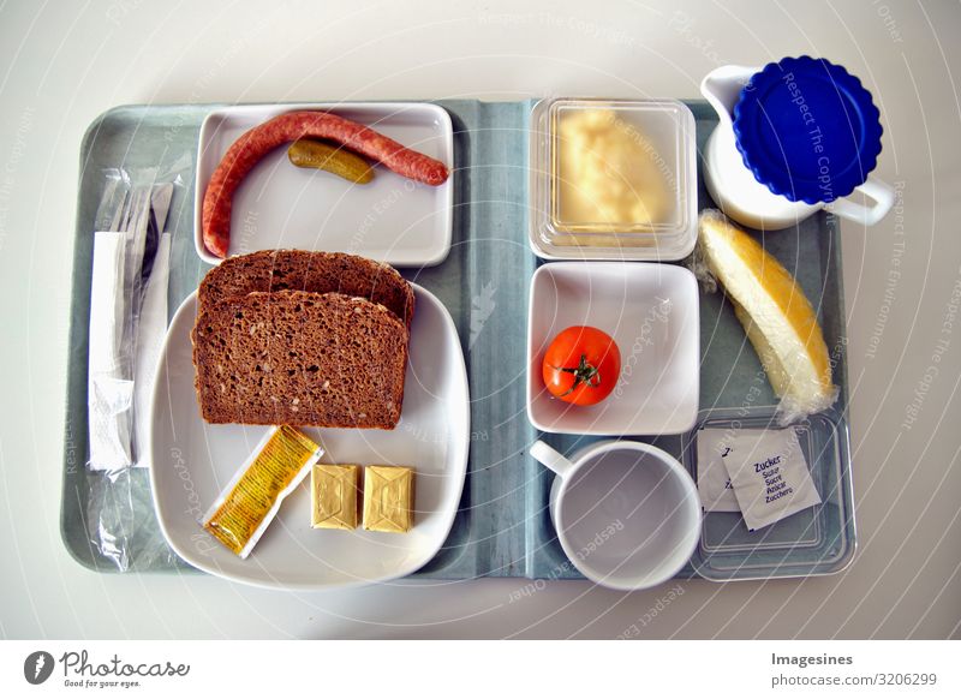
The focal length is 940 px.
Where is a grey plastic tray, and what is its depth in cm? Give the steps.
Position in the image: (494, 371)
Edges: (73, 305), (842, 431)
Size in the image = √((842 − 73)² + (431 − 305)²) = 779 px
True size ≈ 52.0 cm
Depth = focal length × true size ÷ size in the image = 940 × 52.0 ÷ 779 = 62.7 cm
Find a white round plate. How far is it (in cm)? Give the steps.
Position in the image: (291, 532)
Edges: (154, 494), (469, 441)
Size in the image = √((469 − 154)² + (494 − 441)²) = 319 px
True size ≈ 20.7 cm
Depth = focal length × true size ÷ size in the image = 940 × 20.7 ÷ 319 = 61.0 cm
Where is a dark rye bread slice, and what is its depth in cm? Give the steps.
Position in the image: (299, 360)
Edges: (194, 356), (405, 365)
Size in the image = √((405 − 194)² + (365 − 356)²) = 211 px
True size ≈ 13.7 cm
Depth = focal length × true size ÷ size in the image = 940 × 13.7 ÷ 211 = 61.0 cm
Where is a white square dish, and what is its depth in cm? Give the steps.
Position in the image: (335, 198)
Edges: (196, 184), (453, 196)
Size in the image = √((453 − 196)² + (196 − 184)²) = 257 px
True size ≈ 17.5 cm
Depth = focal length × true size ÷ size in the image = 940 × 17.5 ÷ 257 = 64.0 cm
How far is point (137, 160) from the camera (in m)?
0.65
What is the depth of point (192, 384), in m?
0.62
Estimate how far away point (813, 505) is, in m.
0.62
